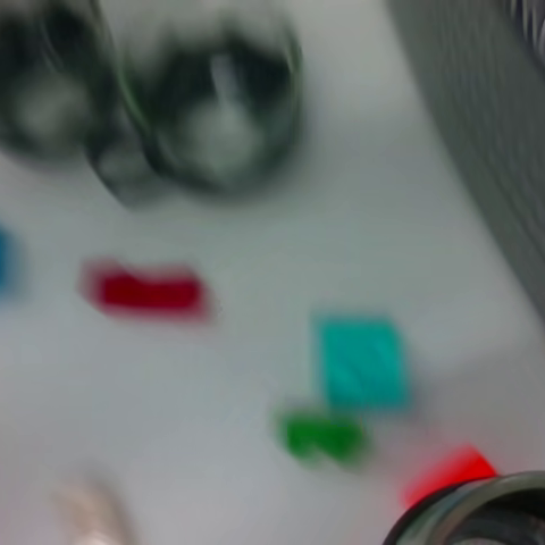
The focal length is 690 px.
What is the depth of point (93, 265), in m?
0.311
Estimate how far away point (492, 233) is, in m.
0.280
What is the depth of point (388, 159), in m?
0.311
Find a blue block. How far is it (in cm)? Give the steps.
Pixel: (362, 358)
Endpoints: (362, 319), (362, 408)
Apparent size = 408 - 319 = 89 px
Physical size: about 3.6 cm
Distance = focal length * physical size / apparent size = 690 * 3.6 / 89 = 27.9 cm
